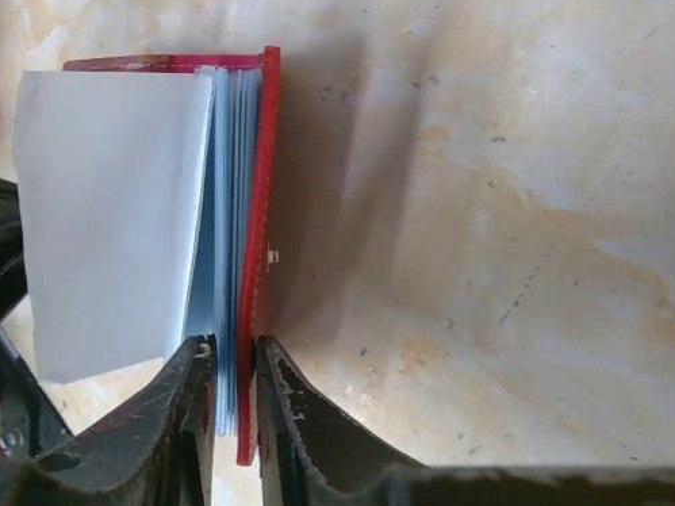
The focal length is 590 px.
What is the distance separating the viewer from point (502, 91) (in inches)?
5.39

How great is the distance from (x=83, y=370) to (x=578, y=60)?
15.3 cm

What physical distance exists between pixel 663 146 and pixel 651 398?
0.164ft

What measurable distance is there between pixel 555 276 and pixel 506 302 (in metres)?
0.013

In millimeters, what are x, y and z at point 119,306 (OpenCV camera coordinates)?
(-62, 15, 159)

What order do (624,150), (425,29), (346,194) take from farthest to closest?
(346,194) > (425,29) > (624,150)

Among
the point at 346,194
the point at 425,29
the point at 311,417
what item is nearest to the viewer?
the point at 311,417

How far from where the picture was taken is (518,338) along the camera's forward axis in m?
0.144

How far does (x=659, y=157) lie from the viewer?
0.393ft

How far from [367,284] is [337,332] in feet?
0.067

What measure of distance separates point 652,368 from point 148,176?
0.393ft

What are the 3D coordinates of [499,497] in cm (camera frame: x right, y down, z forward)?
(0.9, 1.4, 3.4)

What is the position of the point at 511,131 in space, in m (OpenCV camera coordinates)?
(0.038, -0.027, 0.137)

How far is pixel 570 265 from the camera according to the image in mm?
134

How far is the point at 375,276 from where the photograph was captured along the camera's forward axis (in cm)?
16.9

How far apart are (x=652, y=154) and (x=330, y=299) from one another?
3.67 inches

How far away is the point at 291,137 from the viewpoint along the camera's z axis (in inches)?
7.15

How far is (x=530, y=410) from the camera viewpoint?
0.145 m

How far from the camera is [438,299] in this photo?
6.16 inches

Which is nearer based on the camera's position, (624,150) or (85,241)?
(624,150)

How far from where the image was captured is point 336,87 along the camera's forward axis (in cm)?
16.7

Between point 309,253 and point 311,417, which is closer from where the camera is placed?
point 311,417
